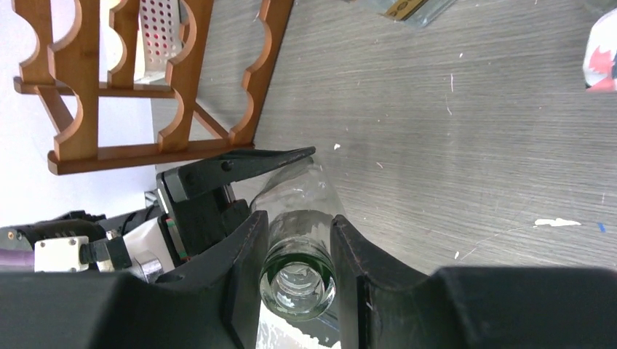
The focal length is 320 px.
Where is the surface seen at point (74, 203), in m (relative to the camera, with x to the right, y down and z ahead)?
(-0.570, 0.062, 0.772)

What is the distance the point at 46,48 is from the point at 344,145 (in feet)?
1.428

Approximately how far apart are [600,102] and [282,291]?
0.888 ft

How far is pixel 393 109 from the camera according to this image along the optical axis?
0.343 m

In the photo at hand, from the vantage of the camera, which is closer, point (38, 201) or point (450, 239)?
point (450, 239)

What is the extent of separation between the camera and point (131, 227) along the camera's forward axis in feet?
0.796

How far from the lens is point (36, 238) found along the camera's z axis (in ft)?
0.630

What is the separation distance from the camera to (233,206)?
271 mm

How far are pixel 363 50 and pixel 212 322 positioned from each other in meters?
0.352

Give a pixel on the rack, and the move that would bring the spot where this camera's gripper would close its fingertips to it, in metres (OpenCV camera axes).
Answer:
[145,92], offset (-0.281, -0.172, 0.411)

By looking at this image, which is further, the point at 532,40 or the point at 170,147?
the point at 170,147

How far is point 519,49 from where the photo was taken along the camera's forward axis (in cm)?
25.8

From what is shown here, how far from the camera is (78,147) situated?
341 millimetres

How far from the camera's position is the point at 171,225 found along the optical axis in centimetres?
21.3

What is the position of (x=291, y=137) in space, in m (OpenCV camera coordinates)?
(-0.019, -0.059, 0.457)

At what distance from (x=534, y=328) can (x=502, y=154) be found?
0.962ft

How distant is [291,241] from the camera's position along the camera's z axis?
12.5cm

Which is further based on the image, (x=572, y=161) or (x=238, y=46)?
(x=238, y=46)
